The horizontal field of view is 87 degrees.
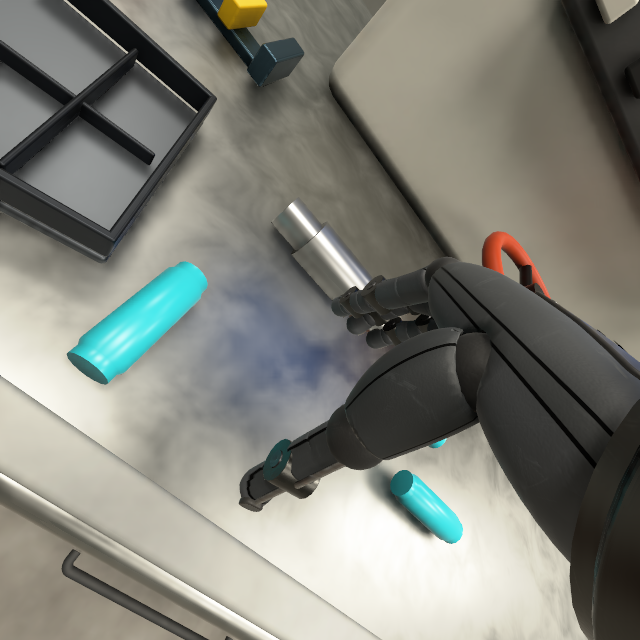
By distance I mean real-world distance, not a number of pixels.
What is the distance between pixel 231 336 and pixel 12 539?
882 mm

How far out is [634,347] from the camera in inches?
22.00

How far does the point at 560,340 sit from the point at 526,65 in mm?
483

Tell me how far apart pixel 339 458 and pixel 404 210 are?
0.528 metres

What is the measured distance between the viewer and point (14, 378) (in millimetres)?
174

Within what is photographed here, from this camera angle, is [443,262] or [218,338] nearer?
[443,262]

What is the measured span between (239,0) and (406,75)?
0.218m

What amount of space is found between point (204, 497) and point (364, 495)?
0.152 meters

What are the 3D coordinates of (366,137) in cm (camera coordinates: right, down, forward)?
(7.1, -27.8, 51.3)

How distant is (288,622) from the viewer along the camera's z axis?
0.208m

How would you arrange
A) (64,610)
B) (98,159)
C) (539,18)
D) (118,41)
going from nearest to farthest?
(98,159)
(118,41)
(539,18)
(64,610)

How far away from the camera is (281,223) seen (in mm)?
310

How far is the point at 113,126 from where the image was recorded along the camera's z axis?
232 millimetres

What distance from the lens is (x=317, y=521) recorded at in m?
0.266

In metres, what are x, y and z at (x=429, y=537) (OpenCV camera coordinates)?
(0.113, 0.224, 0.346)

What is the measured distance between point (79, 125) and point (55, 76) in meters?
0.037

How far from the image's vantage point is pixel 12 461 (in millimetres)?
151

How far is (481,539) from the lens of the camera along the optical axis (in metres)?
0.407

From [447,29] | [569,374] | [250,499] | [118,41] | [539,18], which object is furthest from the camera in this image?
[447,29]

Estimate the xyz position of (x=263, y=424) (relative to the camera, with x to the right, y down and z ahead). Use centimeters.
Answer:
(-4.4, 8.1, 26.1)

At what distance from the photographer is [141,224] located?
246mm

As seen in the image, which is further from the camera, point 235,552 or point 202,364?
point 202,364

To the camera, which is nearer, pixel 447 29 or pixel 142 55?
pixel 142 55
